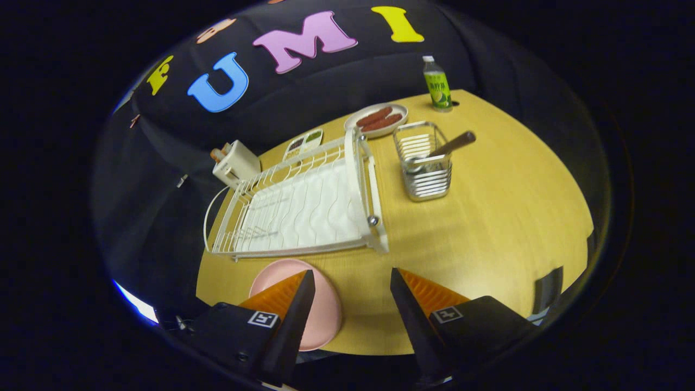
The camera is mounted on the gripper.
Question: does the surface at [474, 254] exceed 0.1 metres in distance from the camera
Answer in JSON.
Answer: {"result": true}

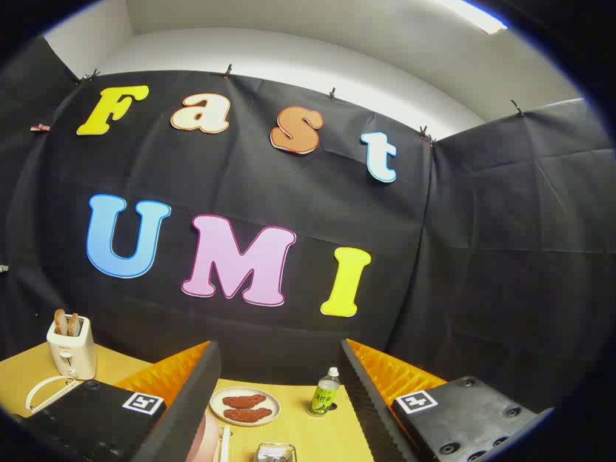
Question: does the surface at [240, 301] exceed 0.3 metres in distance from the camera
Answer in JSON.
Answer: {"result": true}

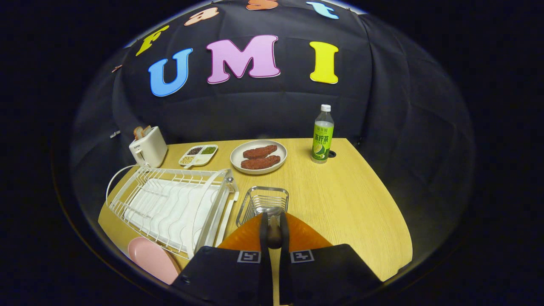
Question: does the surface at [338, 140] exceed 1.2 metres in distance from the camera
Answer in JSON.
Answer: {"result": false}

